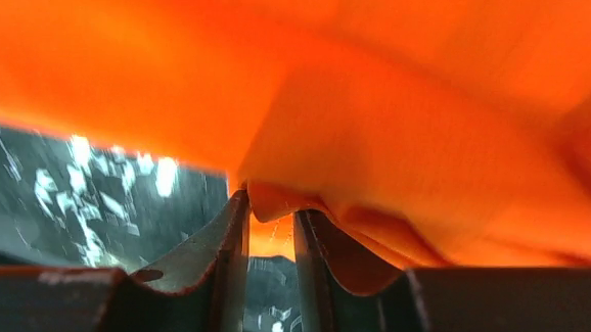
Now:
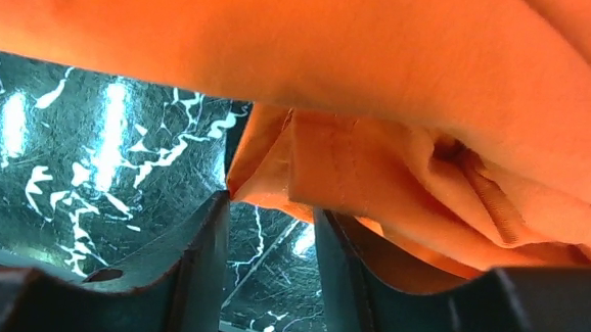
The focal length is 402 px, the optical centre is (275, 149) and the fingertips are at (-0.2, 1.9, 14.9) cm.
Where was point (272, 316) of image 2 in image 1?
[279, 312]
